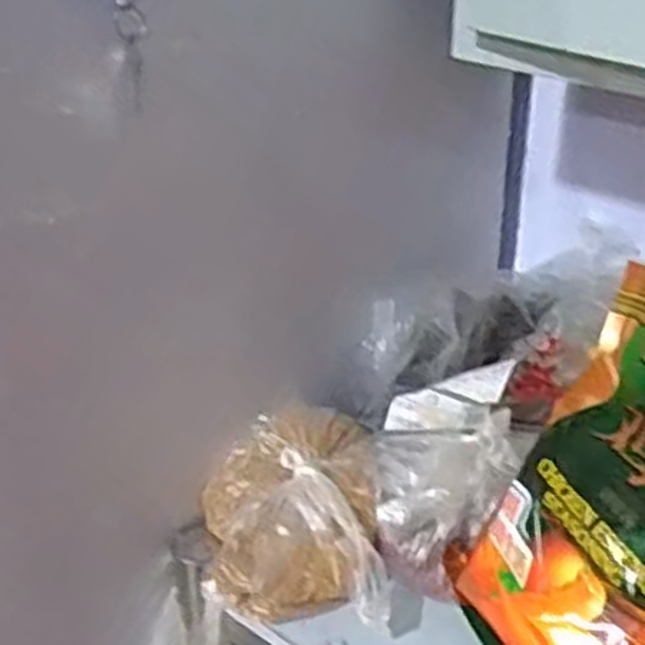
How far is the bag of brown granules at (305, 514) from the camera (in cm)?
60.1
